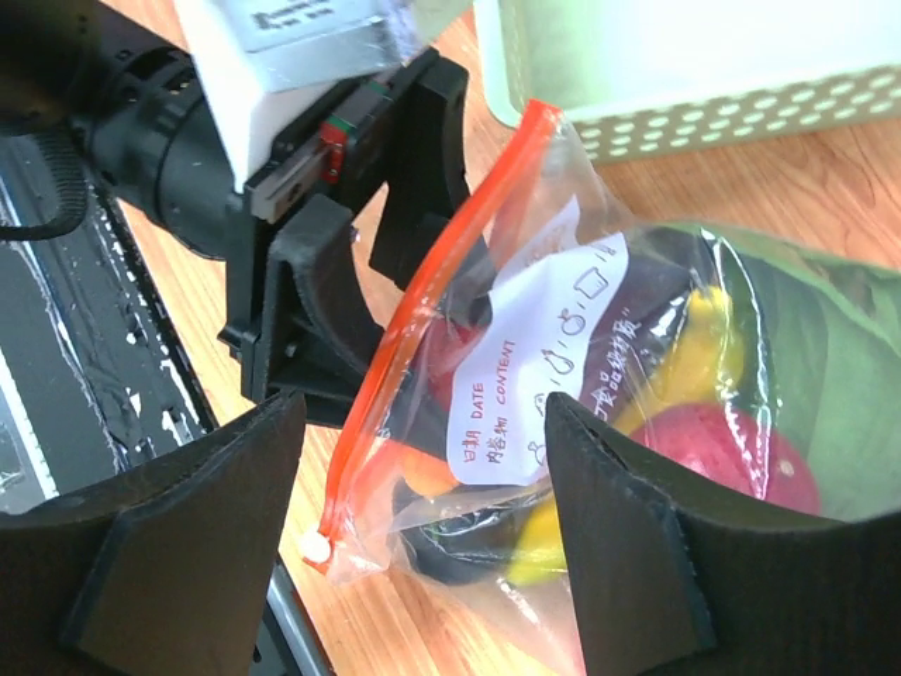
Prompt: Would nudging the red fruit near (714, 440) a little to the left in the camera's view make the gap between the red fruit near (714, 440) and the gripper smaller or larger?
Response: smaller

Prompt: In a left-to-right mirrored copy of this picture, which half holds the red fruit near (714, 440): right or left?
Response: left

